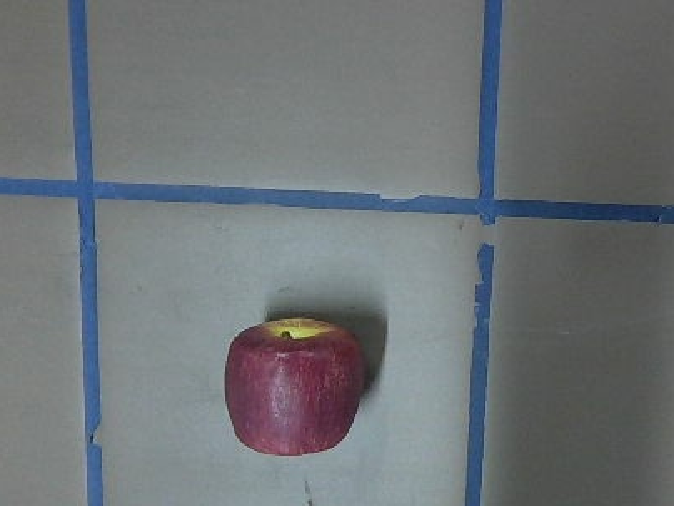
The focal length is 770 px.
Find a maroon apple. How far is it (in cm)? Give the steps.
Pixel: (294, 369)
Opposite edges: (226, 386), (362, 386)
Apparent size = 362 − 226 = 136 px
Actual size ≈ 7.3 cm
Depth = focal length × actual size / apparent size = 770 × 7.3 / 136 = 41.3 cm
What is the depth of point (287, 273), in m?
0.467
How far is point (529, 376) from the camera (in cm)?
47.4
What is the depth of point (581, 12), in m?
0.437
